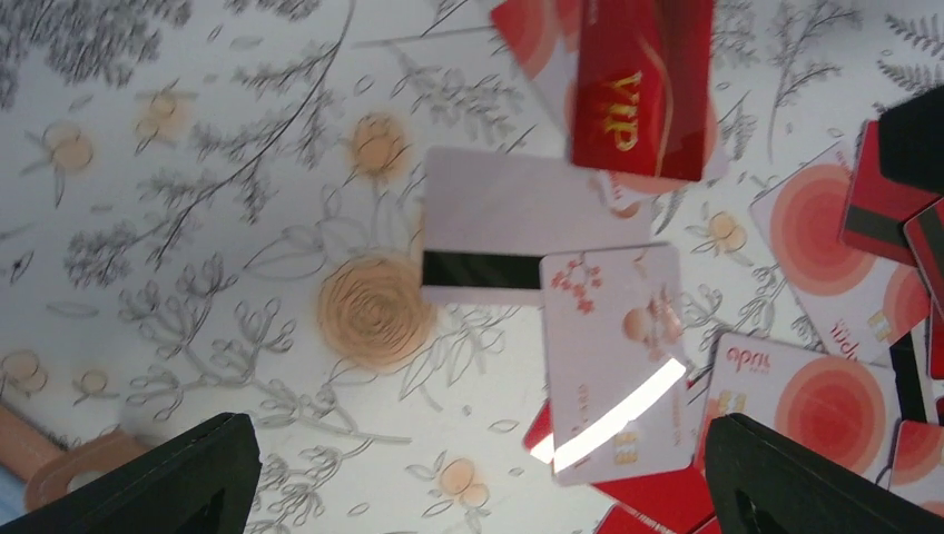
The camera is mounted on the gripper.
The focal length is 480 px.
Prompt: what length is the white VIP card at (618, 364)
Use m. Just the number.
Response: 0.086

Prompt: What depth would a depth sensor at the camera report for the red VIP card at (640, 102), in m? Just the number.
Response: 0.178

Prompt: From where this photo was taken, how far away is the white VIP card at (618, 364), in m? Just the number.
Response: 0.179

